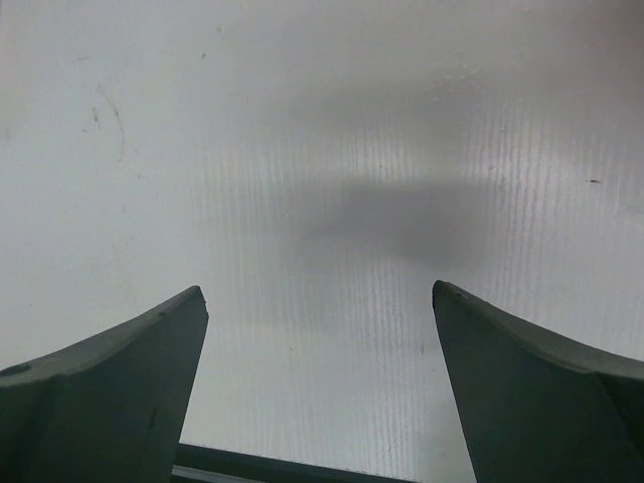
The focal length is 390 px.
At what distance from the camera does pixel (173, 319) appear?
Depth: 11.7 cm.
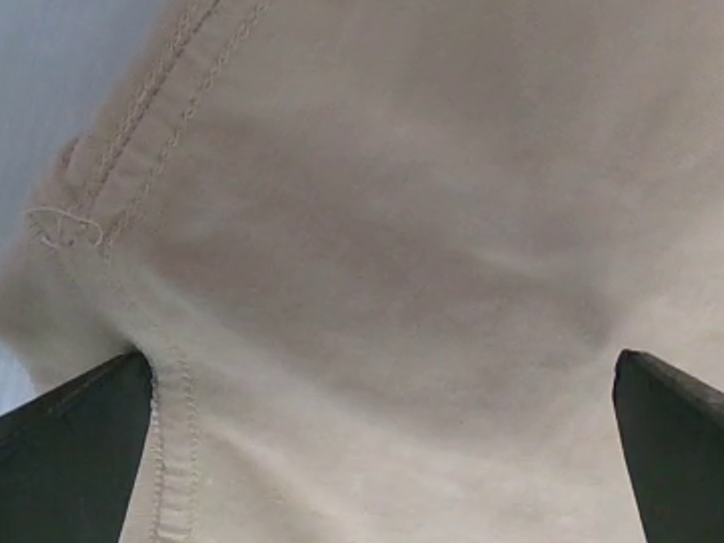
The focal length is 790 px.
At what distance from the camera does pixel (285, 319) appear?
Depth: 15.1 cm.
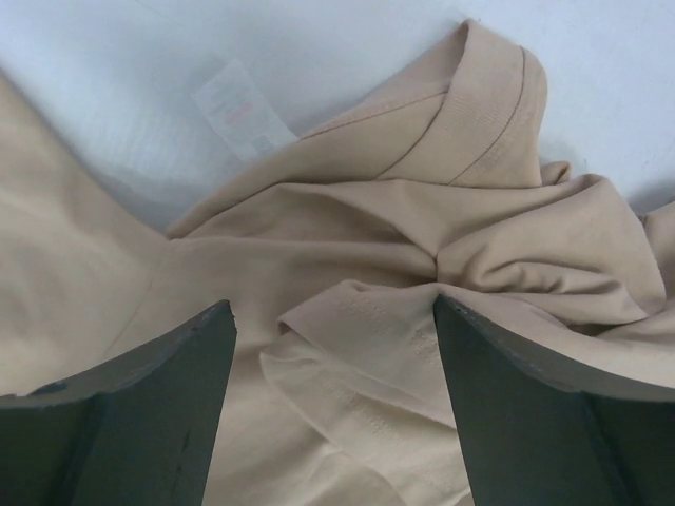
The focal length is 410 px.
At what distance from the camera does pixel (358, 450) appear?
Depth: 18.4 cm.
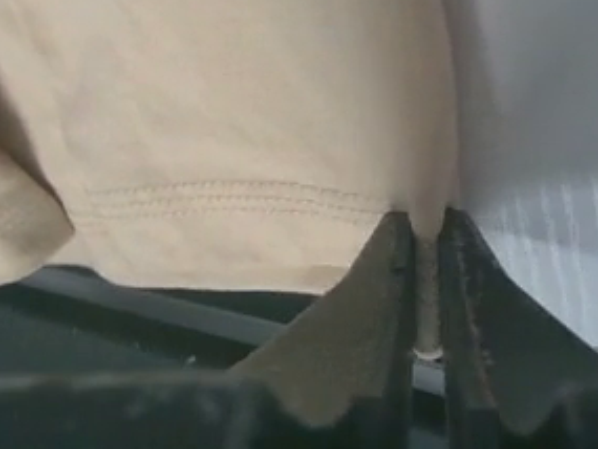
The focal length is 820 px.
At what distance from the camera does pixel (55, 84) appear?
Depth: 18.5 cm.
